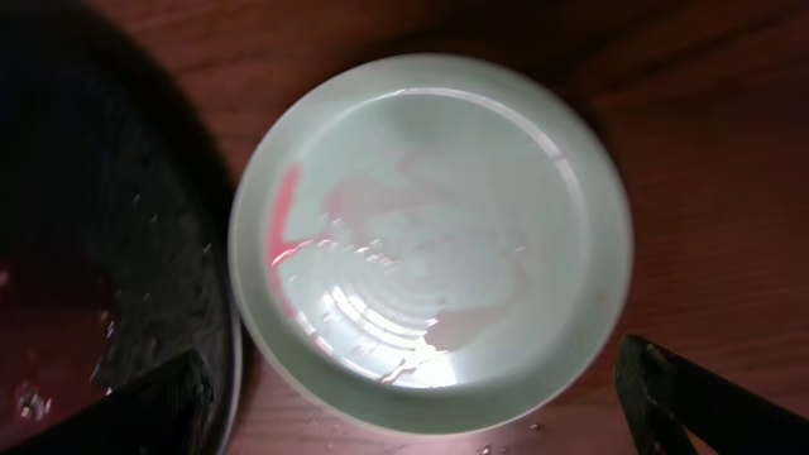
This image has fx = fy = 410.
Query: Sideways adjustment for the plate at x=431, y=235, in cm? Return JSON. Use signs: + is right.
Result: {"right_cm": 1.5}
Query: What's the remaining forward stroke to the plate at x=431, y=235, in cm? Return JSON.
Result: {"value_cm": 12.2}
